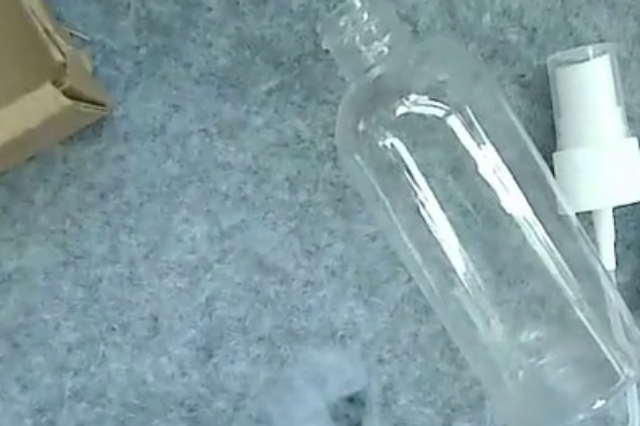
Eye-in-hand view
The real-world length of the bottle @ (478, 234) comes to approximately 13.4 cm.
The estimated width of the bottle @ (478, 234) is 4.8 cm.
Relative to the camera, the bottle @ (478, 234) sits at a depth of 20.4 cm.
